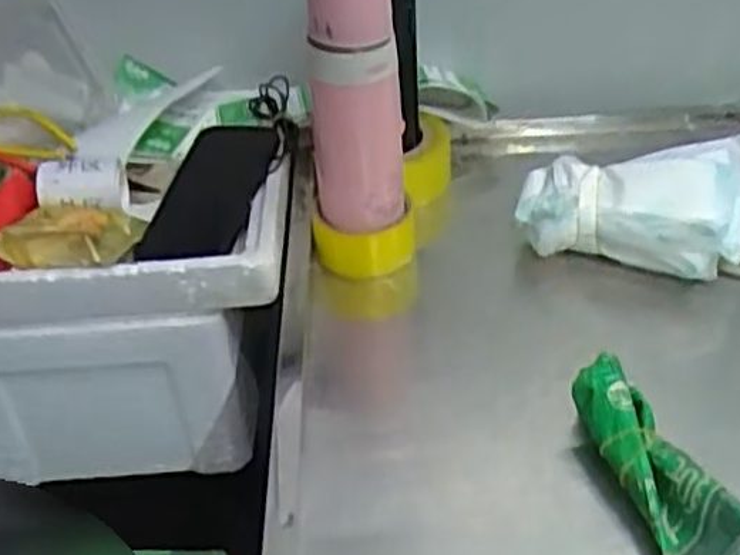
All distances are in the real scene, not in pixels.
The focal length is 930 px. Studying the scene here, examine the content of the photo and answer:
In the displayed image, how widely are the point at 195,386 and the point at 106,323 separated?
0.091 m

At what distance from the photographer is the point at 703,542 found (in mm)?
518

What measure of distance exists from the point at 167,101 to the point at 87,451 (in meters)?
0.330

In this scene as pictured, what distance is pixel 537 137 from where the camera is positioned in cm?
92.5

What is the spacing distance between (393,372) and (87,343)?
26.8 centimetres

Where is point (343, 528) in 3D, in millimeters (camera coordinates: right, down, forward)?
(-28, 276, 1029)

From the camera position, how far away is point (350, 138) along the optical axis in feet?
2.634

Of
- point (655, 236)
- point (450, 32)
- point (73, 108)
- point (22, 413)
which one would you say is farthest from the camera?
point (450, 32)

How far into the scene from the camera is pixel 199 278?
740 millimetres

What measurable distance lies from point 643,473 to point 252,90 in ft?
1.785

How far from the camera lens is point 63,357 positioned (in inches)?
30.58

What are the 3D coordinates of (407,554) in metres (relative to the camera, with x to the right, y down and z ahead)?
(0.042, 0.306, 1.026)

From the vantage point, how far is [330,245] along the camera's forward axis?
78.4cm

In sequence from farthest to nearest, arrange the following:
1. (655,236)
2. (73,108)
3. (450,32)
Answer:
(450,32)
(73,108)
(655,236)

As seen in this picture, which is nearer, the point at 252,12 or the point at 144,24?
the point at 252,12

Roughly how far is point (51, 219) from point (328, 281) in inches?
8.67

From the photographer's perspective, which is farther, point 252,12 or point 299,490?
point 299,490

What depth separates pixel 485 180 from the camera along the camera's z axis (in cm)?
96.4

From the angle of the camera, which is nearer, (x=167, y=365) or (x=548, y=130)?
(x=167, y=365)

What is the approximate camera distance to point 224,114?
92.1 centimetres

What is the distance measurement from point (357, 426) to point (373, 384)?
0.067 meters

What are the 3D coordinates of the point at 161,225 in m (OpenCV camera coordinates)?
(-0.173, -0.043, 0.814)

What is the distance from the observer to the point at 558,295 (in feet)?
2.670
